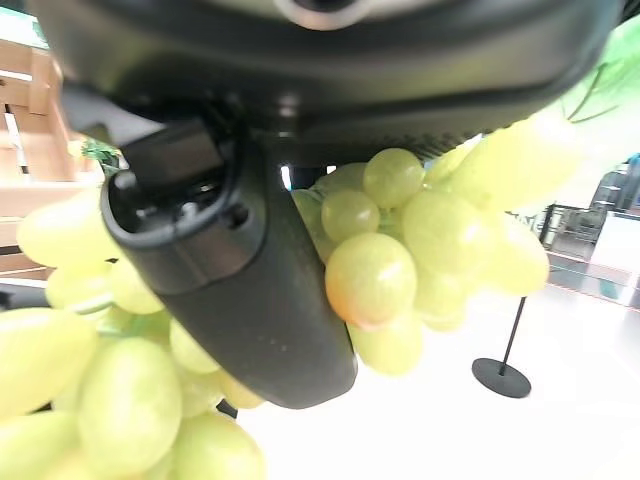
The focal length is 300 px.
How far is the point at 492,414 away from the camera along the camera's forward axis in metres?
1.13

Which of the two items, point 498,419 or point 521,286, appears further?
point 498,419

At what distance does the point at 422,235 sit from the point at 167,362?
0.260 ft

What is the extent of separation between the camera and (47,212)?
84 mm

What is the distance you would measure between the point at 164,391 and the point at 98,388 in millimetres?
15

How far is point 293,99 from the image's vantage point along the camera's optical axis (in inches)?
2.06

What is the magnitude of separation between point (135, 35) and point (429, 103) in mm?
47

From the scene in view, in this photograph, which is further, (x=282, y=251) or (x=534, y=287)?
(x=534, y=287)

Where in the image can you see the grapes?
[400, 260]

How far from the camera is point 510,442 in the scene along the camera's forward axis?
1.02m

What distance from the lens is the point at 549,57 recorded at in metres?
0.05

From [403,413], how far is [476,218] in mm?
1224

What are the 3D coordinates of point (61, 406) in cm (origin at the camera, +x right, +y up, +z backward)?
(-6.8, -4.2, -7.8)

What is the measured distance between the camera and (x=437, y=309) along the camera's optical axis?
83mm

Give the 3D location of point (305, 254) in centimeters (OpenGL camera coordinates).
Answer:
(-0.3, -0.2, -6.9)

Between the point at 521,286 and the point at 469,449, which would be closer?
the point at 521,286

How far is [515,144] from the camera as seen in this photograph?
73 millimetres

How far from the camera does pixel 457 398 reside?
1.19 meters
